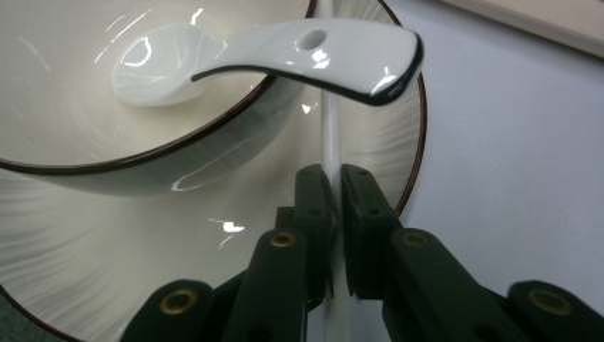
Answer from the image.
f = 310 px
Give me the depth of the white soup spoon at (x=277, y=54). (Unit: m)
approximately 0.07 meters
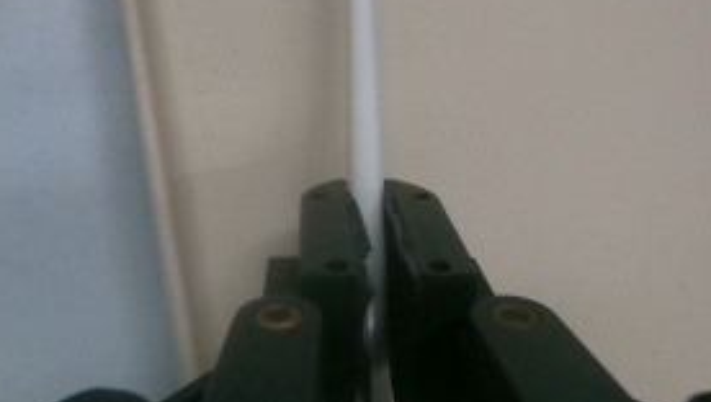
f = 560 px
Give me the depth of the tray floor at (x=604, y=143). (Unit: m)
approximately 0.16 meters
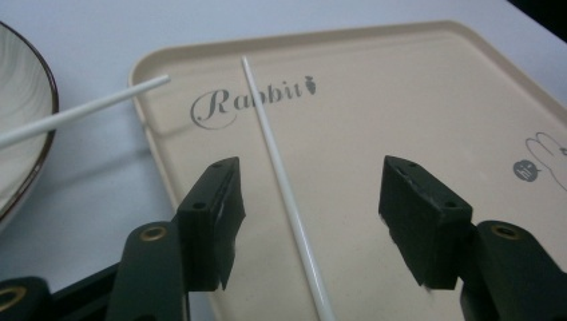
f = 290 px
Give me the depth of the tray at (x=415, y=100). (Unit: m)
approximately 0.25 meters
